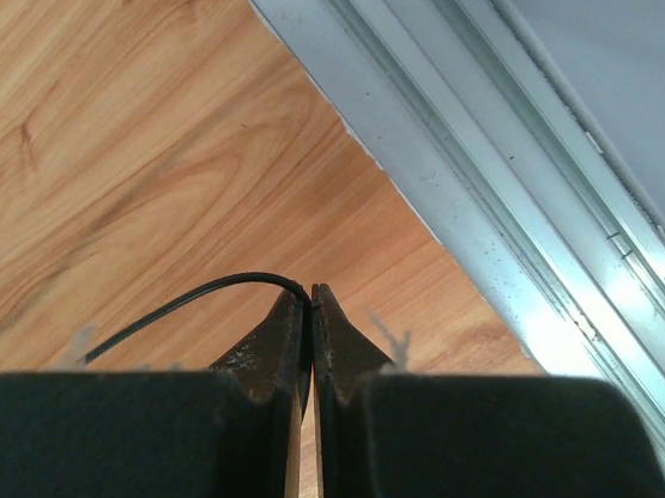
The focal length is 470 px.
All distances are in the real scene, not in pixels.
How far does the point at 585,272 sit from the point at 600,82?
82mm

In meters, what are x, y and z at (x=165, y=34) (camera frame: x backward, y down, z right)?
(-0.167, -0.080, -0.062)

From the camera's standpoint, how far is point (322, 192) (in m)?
0.17

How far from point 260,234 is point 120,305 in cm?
6.8

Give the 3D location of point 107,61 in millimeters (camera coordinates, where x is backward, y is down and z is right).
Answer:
(-170, -71, -86)

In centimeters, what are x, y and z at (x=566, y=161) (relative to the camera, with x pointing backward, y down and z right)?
(-20.8, -3.9, 10.3)

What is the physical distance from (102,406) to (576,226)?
221 millimetres

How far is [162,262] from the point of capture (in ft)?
0.61

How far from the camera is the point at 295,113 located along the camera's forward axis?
16.9 cm

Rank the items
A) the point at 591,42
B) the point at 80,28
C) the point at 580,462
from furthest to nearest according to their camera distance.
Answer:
the point at 591,42 → the point at 80,28 → the point at 580,462

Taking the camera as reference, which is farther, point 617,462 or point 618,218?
point 618,218

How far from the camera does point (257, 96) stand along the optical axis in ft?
0.55

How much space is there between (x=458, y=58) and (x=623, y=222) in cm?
10.5

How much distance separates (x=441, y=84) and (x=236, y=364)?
14.2 centimetres

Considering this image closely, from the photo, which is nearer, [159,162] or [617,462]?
[617,462]

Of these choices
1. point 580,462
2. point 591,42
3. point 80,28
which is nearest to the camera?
point 580,462

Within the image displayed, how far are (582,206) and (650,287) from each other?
5.0 centimetres

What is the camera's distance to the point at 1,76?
6.87 inches

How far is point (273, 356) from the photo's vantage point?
8.7 cm

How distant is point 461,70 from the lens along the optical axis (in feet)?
0.66

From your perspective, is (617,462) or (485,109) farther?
(485,109)

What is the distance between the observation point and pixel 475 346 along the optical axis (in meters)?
0.18

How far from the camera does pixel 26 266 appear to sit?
0.19 metres
